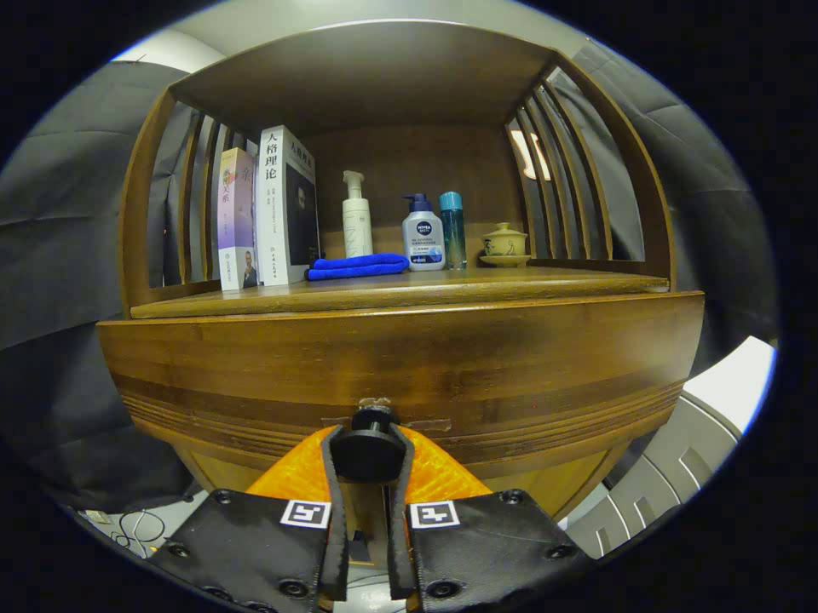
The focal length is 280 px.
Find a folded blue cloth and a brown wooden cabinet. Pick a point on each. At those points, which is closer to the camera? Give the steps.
Folded blue cloth: pixel (357, 263), depth ≈ 36.6 cm
Brown wooden cabinet: pixel (401, 358), depth ≈ 16.1 cm
Depths: 16.1 < 36.6
Closer: brown wooden cabinet
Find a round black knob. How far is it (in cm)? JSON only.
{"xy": [367, 454], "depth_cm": 12.1}
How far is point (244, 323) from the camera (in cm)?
16.5
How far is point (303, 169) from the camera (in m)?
0.39
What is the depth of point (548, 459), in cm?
15.5
